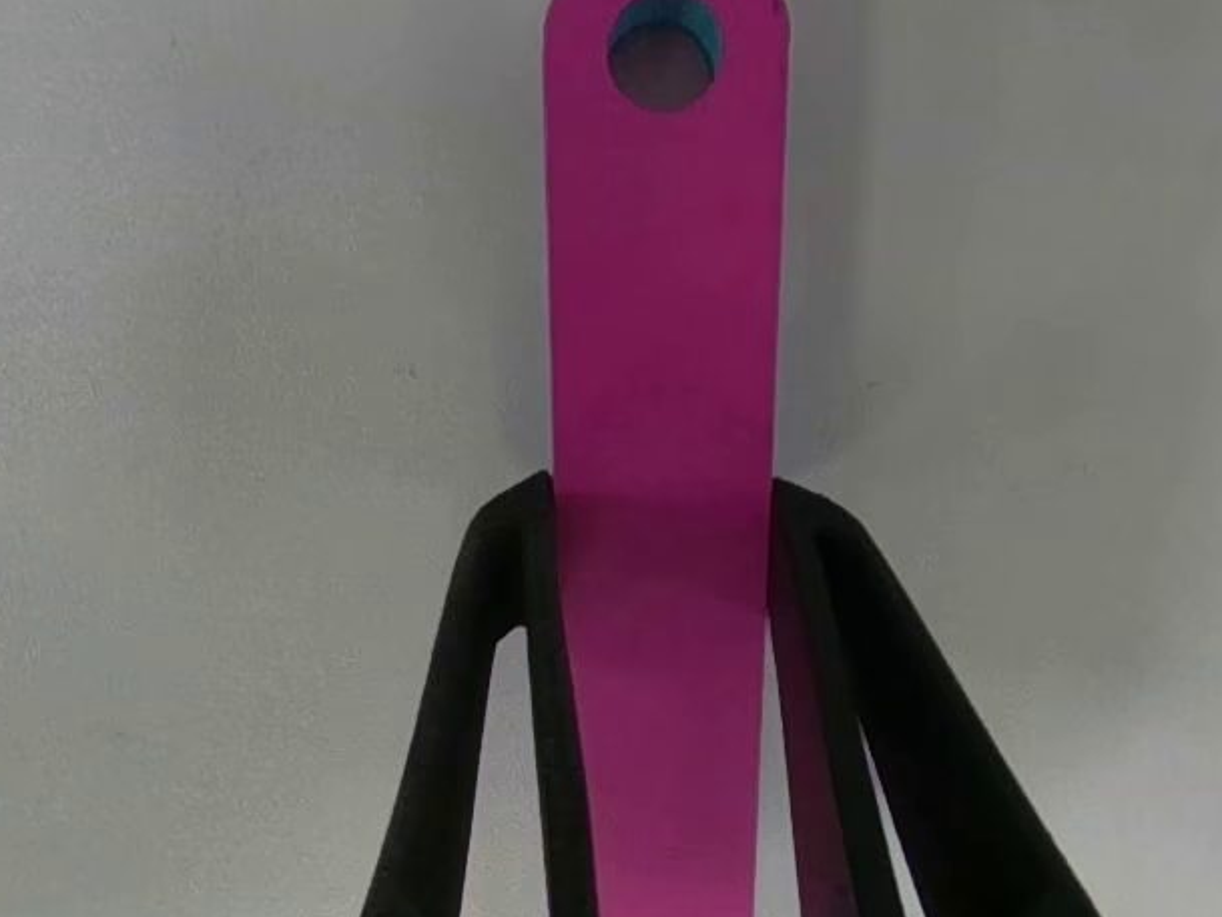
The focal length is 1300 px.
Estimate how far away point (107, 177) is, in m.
0.119
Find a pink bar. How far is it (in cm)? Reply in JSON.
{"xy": [667, 267], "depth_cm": 10.5}
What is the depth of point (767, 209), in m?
0.103
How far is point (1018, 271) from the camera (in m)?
0.123
